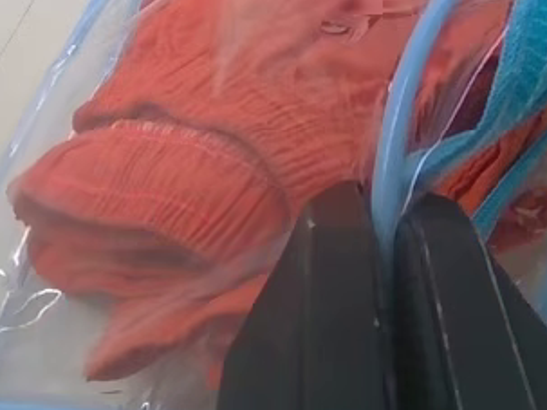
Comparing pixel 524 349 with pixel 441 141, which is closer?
pixel 524 349

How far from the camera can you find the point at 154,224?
0.414ft

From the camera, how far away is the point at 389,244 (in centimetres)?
8.4

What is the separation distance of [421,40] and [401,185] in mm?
23

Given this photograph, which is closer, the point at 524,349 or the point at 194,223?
the point at 524,349

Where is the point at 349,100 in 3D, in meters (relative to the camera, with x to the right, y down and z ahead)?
(0.012, -0.017, 0.114)

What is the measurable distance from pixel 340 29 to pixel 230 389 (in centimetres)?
7.8

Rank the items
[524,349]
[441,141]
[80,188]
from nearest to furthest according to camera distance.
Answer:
[524,349], [441,141], [80,188]

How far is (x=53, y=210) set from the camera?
14.4 centimetres

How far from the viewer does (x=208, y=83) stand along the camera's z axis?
0.438 feet

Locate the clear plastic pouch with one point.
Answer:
(107, 322)

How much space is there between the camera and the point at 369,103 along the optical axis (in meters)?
0.111

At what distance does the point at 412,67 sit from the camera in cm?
9.5

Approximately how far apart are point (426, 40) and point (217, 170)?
1.67 inches

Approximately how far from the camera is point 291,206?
11.3cm

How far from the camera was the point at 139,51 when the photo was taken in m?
0.156

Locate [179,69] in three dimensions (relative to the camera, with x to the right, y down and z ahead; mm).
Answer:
(-18, -27, 141)

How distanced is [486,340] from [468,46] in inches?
2.00
